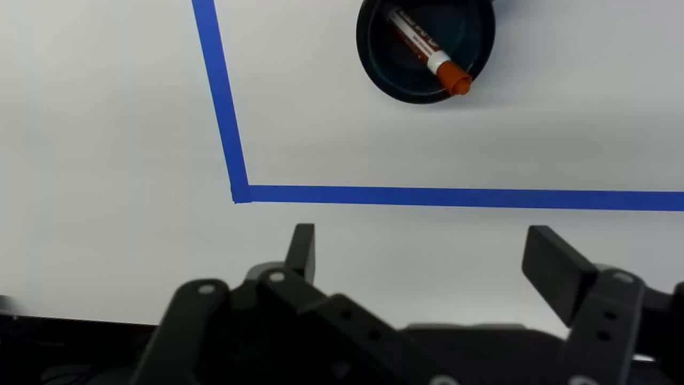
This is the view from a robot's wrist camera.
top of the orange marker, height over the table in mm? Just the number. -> 112
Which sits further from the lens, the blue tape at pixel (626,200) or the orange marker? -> blue tape
